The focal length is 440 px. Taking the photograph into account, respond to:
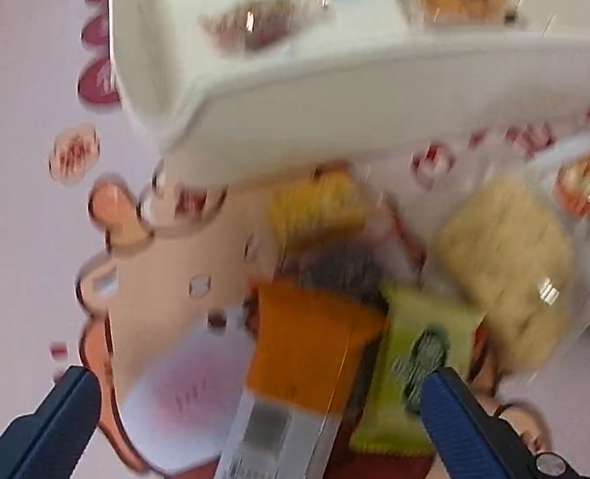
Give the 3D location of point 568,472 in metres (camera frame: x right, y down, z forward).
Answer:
(0.055, 0.044, 0.064)

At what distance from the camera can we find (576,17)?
24.1 cm

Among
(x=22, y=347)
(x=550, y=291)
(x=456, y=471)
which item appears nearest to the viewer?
(x=456, y=471)

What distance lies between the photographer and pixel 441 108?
0.208 m

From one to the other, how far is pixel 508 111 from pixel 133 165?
0.726 feet

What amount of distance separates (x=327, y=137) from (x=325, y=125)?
1.2 centimetres

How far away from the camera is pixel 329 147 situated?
21.3cm

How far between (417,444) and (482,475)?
96 millimetres

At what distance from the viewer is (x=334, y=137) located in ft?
0.676

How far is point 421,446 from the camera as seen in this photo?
16.2 cm

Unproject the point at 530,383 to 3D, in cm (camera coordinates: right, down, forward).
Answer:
(11.8, 6.9, 18.4)

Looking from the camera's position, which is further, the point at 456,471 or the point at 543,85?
the point at 543,85

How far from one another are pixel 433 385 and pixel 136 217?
173mm

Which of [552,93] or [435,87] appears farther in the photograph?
[552,93]

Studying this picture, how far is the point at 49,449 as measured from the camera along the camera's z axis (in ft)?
0.236

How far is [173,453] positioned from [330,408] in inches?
2.99

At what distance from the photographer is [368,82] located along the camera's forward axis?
0.175m

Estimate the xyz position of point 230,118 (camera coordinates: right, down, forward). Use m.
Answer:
(-0.025, -0.049, 0.169)

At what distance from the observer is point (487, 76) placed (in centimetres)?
18.9

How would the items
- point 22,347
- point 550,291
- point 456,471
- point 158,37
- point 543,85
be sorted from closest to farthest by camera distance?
point 456,471, point 550,291, point 22,347, point 543,85, point 158,37

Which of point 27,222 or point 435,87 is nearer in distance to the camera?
point 435,87

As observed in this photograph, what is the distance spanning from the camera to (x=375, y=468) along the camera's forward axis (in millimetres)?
169

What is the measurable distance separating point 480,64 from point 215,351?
182 mm
